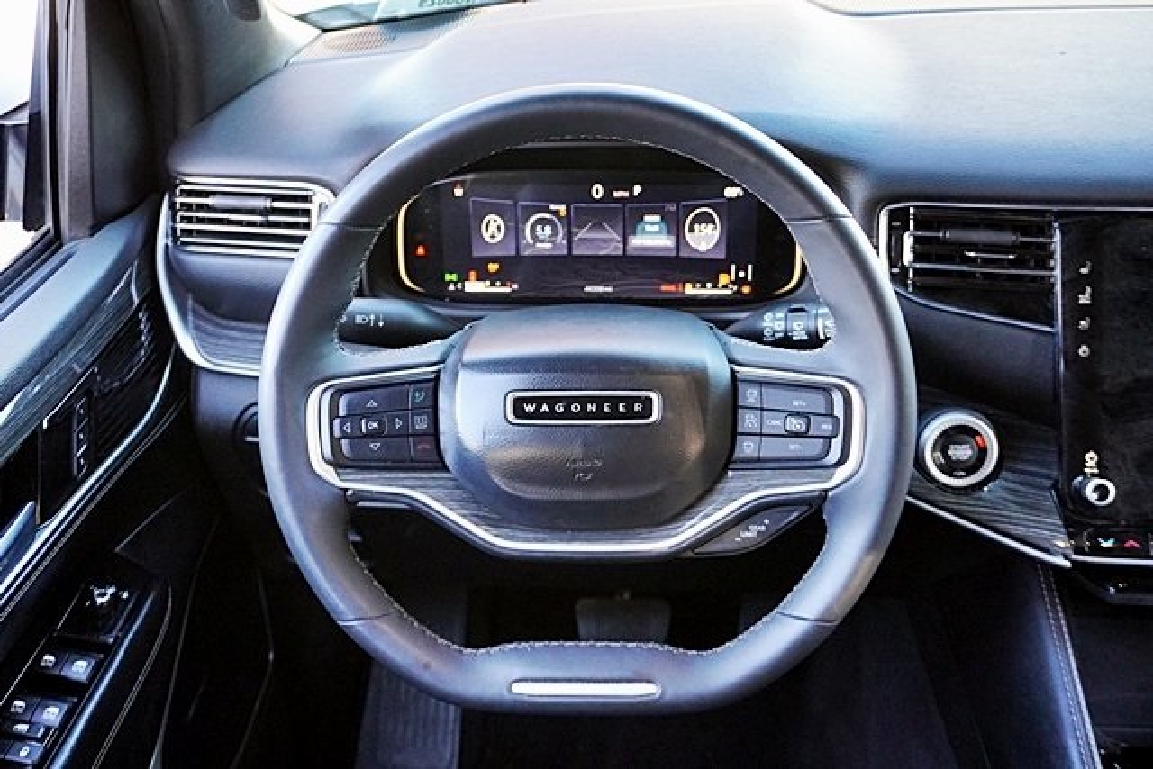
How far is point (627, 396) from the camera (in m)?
0.715
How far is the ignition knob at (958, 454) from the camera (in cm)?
90.5
